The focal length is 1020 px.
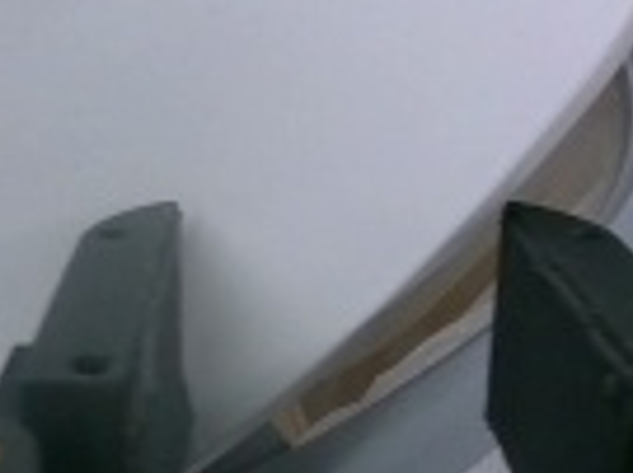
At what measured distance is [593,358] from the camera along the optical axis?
8.0 centimetres

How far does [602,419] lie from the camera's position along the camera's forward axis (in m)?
0.078

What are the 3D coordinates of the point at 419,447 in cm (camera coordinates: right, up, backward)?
(1.4, -2.9, -14.0)

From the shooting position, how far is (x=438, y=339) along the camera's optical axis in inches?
5.73

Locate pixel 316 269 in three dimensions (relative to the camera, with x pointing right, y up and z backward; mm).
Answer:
(0, -3, -100)

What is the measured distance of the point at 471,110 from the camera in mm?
96

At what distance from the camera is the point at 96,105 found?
119mm

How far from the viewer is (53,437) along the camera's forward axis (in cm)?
7.2

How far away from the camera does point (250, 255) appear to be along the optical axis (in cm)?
10.4

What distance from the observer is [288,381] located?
99mm

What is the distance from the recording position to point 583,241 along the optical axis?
0.312ft
